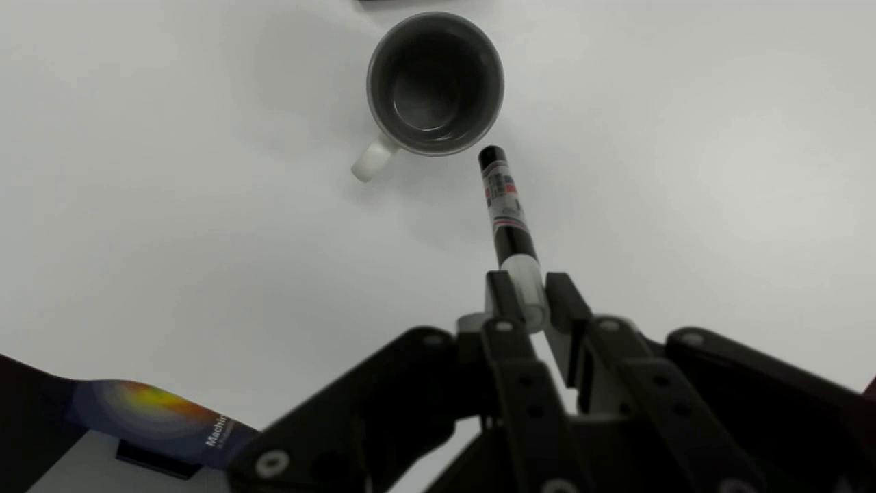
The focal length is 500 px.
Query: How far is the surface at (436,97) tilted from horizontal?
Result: 2 deg.
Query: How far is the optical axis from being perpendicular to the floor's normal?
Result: 75 deg.
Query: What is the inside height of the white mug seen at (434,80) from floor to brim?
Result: 125mm.
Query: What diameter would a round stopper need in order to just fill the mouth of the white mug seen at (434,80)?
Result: 73mm.
